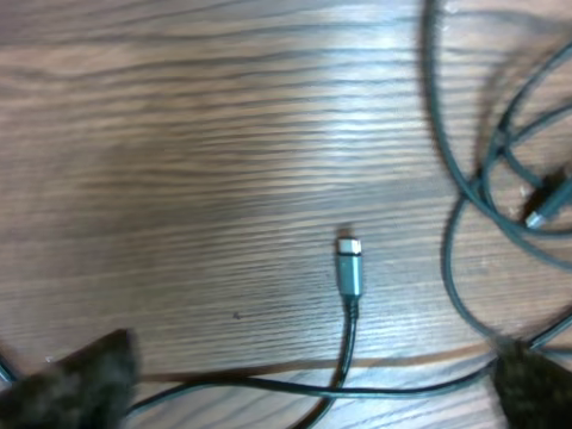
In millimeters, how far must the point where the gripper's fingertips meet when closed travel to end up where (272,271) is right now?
90

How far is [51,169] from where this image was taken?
17.1 centimetres

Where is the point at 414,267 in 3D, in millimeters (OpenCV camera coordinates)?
(62, 26, 183)

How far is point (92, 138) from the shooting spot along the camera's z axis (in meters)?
0.167

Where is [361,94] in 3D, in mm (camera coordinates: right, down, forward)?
(32, -50, 161)

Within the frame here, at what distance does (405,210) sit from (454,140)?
0.124 feet

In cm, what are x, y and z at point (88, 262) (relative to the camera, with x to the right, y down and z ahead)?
(-8.9, 2.2, 18.3)

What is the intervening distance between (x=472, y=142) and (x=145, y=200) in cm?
14.6

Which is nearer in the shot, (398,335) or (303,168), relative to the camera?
(303,168)

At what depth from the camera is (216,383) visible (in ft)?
0.657

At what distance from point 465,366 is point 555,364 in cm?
14.5

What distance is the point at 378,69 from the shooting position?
0.158m

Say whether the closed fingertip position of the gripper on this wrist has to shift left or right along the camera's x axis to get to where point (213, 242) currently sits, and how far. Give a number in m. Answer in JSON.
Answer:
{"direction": "left", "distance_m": 0.039}

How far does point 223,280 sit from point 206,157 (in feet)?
0.190

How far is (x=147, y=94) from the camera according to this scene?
162 millimetres

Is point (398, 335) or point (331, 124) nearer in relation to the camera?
point (331, 124)

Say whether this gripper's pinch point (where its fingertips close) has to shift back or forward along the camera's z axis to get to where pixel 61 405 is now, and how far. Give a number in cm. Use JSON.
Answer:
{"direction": "back", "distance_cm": 2.4}

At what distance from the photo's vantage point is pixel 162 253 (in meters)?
0.181

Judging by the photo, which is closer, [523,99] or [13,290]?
[523,99]

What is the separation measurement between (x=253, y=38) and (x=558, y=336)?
212 millimetres

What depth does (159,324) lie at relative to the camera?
19.2cm

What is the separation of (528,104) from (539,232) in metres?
0.061

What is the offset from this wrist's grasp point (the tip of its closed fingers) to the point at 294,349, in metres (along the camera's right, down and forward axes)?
(-0.002, 0.035, 0.101)

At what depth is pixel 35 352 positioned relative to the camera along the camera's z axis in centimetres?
19.6

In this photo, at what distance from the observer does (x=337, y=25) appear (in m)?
0.153
